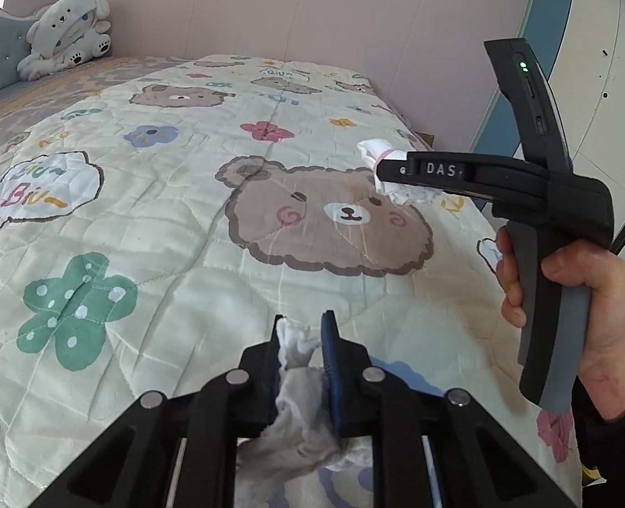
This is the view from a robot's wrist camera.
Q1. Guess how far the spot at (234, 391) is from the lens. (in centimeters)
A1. around 7.0 cm

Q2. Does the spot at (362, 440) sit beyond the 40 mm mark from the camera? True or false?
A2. true

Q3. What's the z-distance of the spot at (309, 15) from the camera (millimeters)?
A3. around 1068 mm

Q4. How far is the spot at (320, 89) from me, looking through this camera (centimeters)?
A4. around 85.0 cm

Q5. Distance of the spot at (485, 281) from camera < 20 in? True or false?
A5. true

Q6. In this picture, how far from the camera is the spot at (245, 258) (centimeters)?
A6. around 19.7 cm

